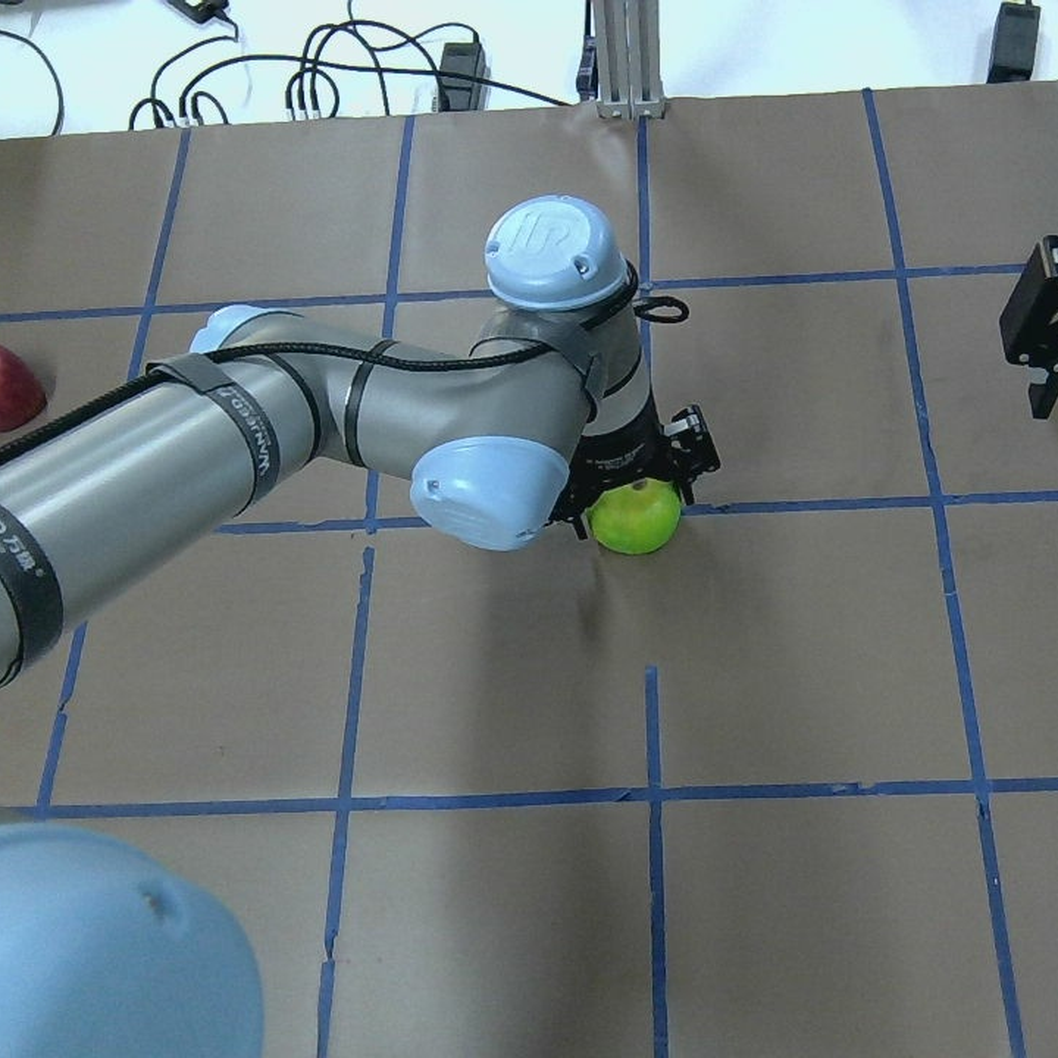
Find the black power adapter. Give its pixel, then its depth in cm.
(468, 59), 121.2 cm
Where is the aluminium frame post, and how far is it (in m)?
(626, 33), 0.971 m
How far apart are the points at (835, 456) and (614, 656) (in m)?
0.262
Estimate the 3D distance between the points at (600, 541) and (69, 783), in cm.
46.3
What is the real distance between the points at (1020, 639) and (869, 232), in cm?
42.0
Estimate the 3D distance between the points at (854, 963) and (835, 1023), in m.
0.042
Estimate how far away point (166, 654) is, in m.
0.859
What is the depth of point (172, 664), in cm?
85.3
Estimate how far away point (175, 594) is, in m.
0.874
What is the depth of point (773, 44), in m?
1.210
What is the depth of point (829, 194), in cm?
101.4
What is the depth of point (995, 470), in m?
0.879
